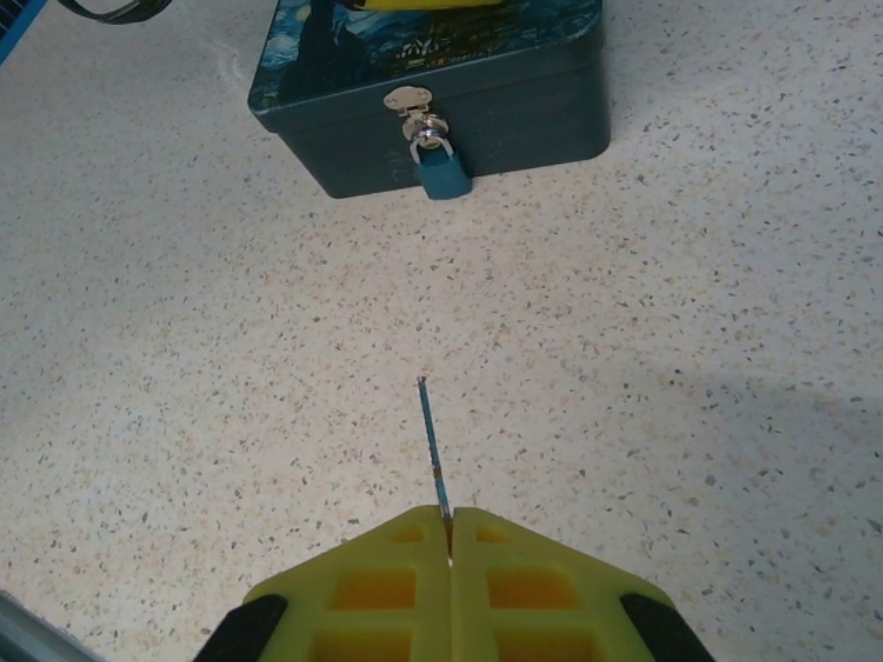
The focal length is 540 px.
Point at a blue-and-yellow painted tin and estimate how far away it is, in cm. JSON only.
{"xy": [524, 97], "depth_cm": 24.5}
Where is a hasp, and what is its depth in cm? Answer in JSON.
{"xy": [411, 99], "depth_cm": 24.8}
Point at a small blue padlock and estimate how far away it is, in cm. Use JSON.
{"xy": [442, 173], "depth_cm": 28.2}
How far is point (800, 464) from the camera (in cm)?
19.2
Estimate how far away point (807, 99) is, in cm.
24.8
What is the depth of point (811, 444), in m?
0.193
